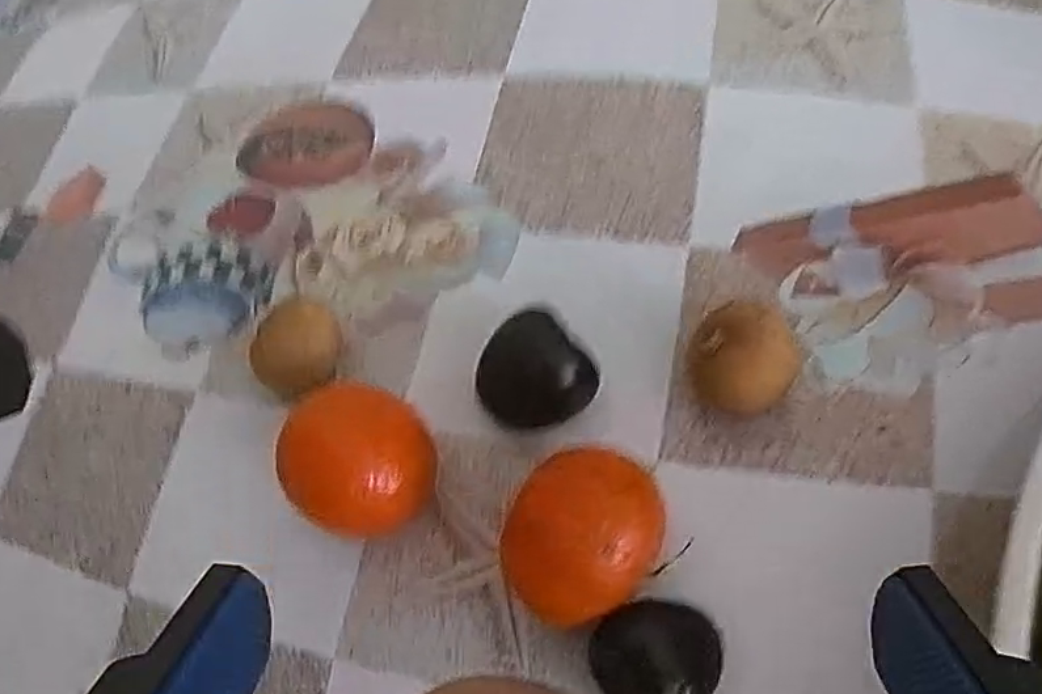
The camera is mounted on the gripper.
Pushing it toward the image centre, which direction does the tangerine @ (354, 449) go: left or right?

Right

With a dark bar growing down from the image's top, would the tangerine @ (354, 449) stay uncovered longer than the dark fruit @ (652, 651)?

No

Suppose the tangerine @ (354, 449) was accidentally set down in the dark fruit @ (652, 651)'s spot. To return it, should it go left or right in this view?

Left

